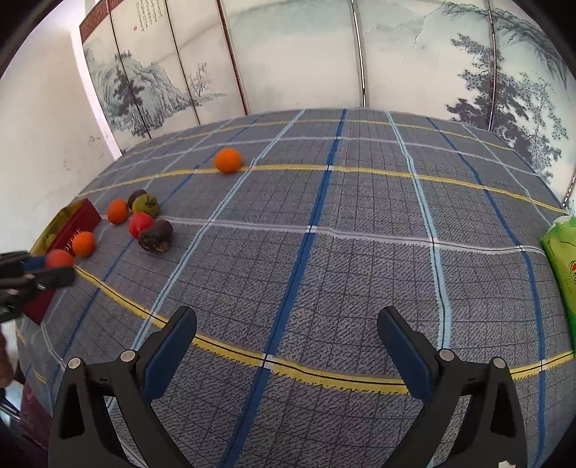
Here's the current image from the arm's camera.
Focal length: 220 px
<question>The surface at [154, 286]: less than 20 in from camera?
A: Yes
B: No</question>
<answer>A</answer>
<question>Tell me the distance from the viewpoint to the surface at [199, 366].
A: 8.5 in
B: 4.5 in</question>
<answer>B</answer>
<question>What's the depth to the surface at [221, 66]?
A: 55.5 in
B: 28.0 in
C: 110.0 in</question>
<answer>B</answer>
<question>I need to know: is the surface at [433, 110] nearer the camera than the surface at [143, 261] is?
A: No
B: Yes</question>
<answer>A</answer>
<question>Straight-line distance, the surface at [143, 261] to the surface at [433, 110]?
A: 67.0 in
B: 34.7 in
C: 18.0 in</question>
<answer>B</answer>
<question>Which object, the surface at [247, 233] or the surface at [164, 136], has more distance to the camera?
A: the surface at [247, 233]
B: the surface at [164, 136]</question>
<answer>B</answer>
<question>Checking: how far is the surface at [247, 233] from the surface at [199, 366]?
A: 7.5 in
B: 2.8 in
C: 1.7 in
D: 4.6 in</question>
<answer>D</answer>
